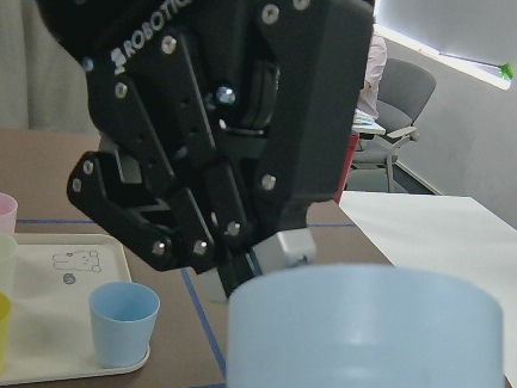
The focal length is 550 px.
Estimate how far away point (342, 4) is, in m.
0.16
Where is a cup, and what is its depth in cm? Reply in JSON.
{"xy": [122, 306], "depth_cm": 65.9}
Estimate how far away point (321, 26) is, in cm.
15.9
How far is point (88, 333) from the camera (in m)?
0.68
